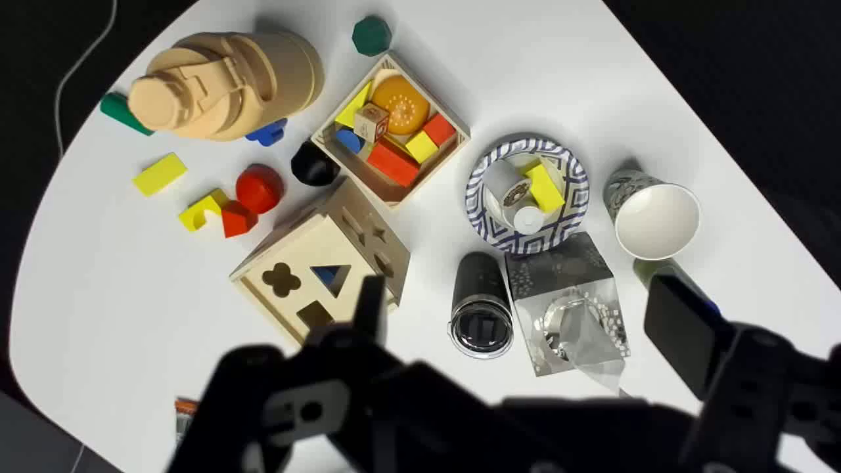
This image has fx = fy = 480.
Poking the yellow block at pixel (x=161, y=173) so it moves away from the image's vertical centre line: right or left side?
Right.
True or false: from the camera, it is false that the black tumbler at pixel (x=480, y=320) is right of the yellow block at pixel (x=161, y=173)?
False.
